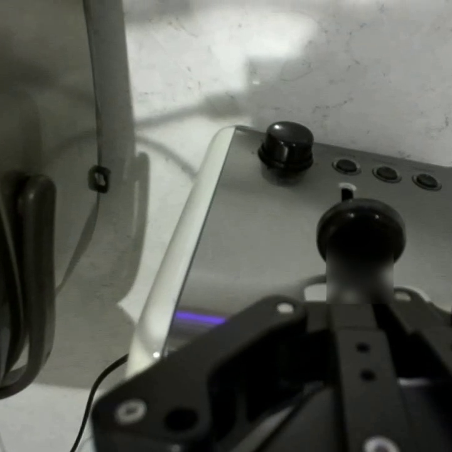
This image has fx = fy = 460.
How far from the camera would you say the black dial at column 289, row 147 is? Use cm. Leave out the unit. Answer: 23.0
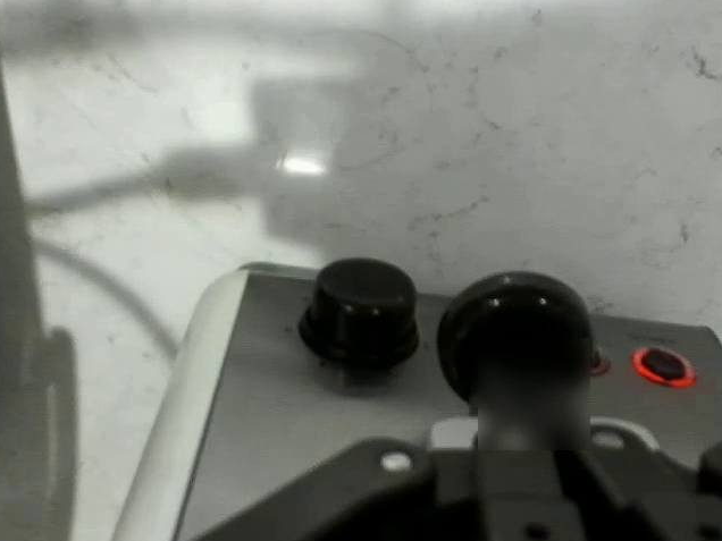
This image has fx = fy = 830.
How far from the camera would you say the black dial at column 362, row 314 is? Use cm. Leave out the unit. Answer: 19.0
